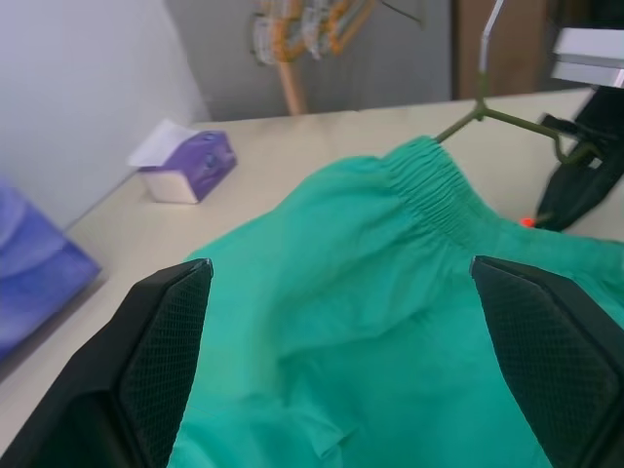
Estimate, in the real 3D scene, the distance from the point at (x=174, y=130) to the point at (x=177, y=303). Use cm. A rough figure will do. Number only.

59

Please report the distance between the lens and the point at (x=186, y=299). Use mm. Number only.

85

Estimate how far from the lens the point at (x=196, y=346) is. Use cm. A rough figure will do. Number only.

9

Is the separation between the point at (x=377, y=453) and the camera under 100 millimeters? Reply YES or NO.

NO

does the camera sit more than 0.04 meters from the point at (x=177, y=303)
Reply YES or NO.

YES

